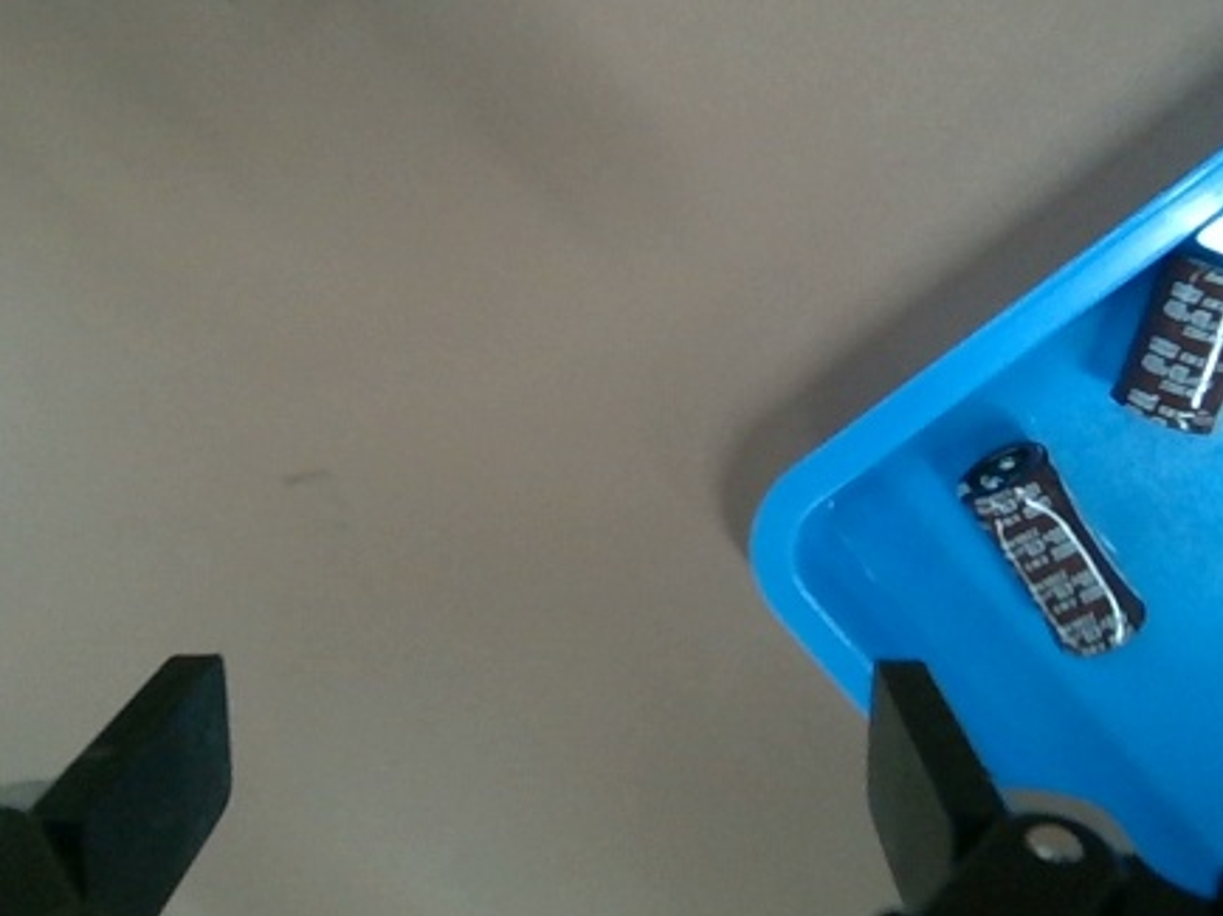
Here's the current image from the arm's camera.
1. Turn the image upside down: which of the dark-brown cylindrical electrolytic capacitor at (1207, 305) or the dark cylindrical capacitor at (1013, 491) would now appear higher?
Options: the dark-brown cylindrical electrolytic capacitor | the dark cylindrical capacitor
the dark cylindrical capacitor
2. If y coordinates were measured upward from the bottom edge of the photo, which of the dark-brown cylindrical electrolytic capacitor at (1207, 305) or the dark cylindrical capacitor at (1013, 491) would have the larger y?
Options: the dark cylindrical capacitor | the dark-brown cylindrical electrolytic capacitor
the dark-brown cylindrical electrolytic capacitor
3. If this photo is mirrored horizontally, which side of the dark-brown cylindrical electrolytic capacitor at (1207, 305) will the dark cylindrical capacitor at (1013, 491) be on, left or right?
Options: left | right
right
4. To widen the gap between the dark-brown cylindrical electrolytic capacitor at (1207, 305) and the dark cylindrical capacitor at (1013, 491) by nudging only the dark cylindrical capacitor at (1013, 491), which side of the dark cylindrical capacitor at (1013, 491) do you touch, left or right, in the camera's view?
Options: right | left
right
